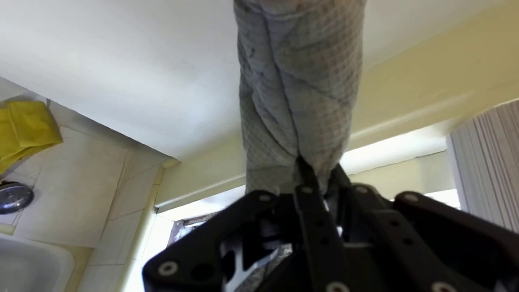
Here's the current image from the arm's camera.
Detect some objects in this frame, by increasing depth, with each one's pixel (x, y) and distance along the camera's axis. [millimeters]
gray striped curtain: [483, 152], 205 mm
yellow cloth: [27, 128], 693 mm
white sink: [26, 265], 768 mm

